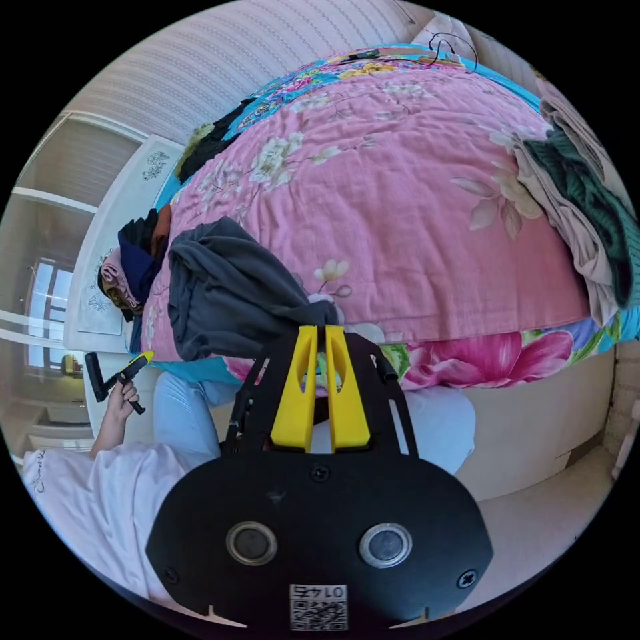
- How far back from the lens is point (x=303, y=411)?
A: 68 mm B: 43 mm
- A: 68 mm
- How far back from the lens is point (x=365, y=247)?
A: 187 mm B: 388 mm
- A: 187 mm
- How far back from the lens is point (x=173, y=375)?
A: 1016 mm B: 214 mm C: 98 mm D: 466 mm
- D: 466 mm
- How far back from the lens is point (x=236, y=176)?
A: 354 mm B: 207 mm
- A: 354 mm
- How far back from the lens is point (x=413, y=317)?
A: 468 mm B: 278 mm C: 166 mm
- C: 166 mm
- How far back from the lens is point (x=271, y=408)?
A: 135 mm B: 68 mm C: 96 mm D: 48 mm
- B: 68 mm
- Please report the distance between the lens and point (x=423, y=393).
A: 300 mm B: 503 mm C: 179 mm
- C: 179 mm
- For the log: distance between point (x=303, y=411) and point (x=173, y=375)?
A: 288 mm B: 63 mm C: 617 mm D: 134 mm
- C: 617 mm
